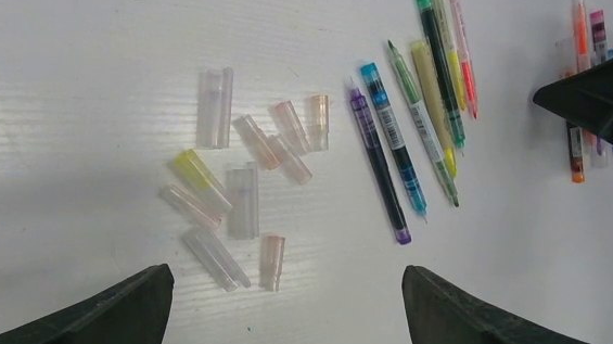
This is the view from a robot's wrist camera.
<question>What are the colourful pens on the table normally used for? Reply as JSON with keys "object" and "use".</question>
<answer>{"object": "pens", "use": "writing, drawing or highlighting"}</answer>
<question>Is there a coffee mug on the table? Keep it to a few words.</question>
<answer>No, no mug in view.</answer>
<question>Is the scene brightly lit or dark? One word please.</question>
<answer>Bright</answer>
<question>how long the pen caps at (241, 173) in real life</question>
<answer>4.0 centimeters</answer>
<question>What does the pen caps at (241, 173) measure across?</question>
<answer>1.5 centimeters</answer>
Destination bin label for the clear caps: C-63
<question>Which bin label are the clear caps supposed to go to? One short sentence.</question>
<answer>The clear caps go to bin C-63.</answer>
